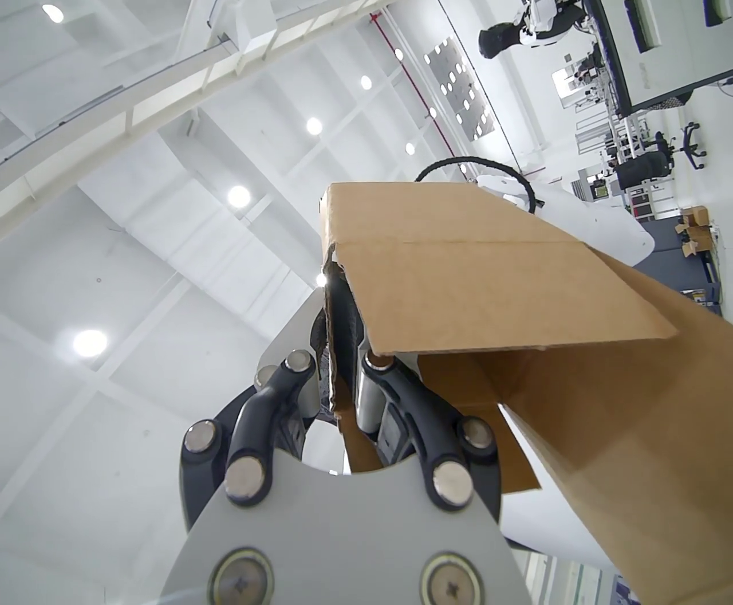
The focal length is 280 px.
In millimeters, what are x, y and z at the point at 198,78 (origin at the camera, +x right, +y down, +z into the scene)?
(-1680, -2361, 2836)

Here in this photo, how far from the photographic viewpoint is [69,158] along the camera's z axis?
212.9 centimetres

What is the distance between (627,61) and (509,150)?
7.83m

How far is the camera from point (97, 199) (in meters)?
2.40

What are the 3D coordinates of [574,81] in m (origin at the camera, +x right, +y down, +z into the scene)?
(4.609, -4.463, 5.150)

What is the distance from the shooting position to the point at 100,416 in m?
2.65

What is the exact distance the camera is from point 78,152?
2160 millimetres

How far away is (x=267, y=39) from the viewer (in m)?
3.28

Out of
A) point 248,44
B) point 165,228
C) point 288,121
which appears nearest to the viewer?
point 165,228

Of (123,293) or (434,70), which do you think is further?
(434,70)

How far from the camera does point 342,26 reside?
4.62m

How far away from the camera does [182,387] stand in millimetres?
3111

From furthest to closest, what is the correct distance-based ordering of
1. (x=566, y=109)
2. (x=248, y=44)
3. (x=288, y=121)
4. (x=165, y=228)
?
(x=566, y=109) > (x=288, y=121) > (x=248, y=44) > (x=165, y=228)

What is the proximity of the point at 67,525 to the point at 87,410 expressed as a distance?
3.708 ft

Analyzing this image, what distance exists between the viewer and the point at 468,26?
5360 mm

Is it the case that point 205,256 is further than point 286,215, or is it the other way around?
point 286,215

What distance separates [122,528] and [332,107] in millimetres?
6240

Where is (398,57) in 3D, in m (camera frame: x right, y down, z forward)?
(1.021, -5.394, 5.916)

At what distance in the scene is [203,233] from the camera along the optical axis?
296.3 cm

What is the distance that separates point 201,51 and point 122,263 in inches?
106.25

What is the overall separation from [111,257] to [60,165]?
1.01 m

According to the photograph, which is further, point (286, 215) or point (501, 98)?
point (501, 98)

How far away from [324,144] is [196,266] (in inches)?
106.85
